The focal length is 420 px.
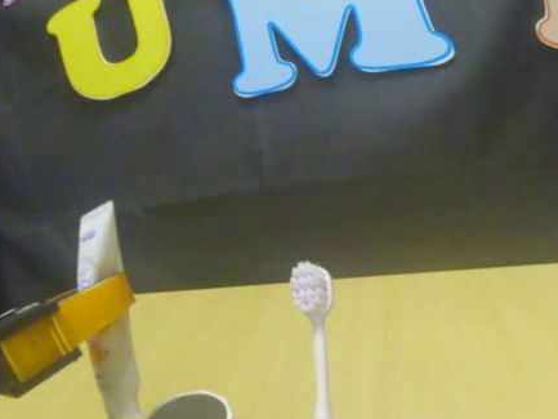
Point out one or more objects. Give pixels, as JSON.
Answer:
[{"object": "toothbrush", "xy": [321, 393]}]

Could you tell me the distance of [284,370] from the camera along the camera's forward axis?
472 millimetres

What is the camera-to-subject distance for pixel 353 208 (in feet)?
2.223

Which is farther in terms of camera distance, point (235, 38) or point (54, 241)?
point (54, 241)

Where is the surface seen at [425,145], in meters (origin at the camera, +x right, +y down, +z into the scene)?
(0.218, -0.119, 0.599)

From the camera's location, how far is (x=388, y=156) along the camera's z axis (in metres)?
0.628

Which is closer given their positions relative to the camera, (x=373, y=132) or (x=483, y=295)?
(x=483, y=295)

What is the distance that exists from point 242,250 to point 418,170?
363mm

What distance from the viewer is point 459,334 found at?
0.467m

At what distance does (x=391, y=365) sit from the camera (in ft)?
1.444

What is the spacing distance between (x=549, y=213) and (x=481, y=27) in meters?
0.347

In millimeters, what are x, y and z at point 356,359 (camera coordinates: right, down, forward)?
(94, 206, 469)

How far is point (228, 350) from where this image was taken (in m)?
0.551

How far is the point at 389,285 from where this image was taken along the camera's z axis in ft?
2.139

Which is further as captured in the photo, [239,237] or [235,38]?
[239,237]

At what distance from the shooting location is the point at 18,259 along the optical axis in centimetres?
97.0

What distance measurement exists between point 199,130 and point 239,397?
0.521 meters

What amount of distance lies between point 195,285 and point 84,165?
0.392 meters
